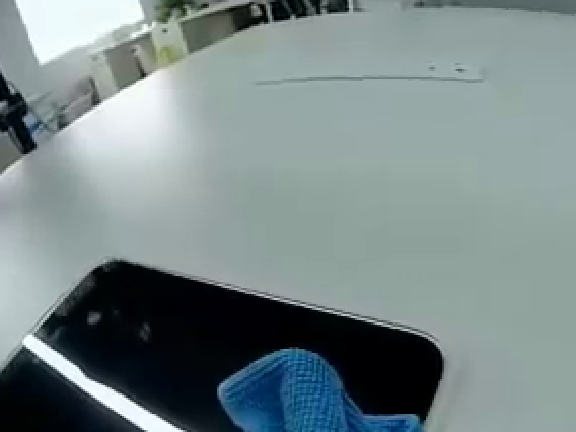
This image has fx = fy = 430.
(1) Of the two, the thin strip at pixel <364, 78> and the blue cleaning cloth at pixel <313, 416>, which is closest to the camera?
Solution: blue cleaning cloth
(2) Of the two, pixel <461, 124> and pixel <31, 201>, which is closest to the camera?
Solution: pixel <461, 124>
(3) Of the two, pixel <84, 140> and pixel <151, 205>, which is closest to the camera?
Solution: pixel <151, 205>
(4) Of the two, pixel <175, 430> and pixel <147, 351>, which is closest to the camera?
Solution: pixel <175, 430>
(5) How far apart, point to point, are pixel <84, 140> and the thin strip at pixel <364, 78>, in millimeters? Just the number.
Solution: 433
(6) What's the length of the vector from pixel <31, 201> to the blue cleaning cloth at pixel <313, 416>, in millimeters? Just the number.
Solution: 490
(7) What's the camera depth reading for pixel <248, 21>, in millimeters? Just the number.
Solution: 4155
(8) Could you work out the distance between pixel <151, 205> and pixel <461, 124>, in millimeters? Just the number.
Solution: 258
